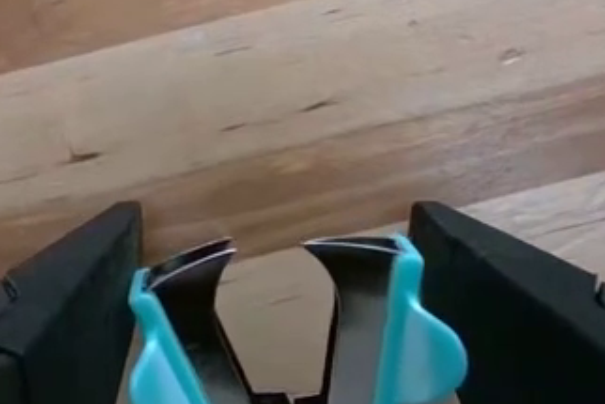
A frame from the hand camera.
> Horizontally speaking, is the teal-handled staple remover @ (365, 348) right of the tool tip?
yes
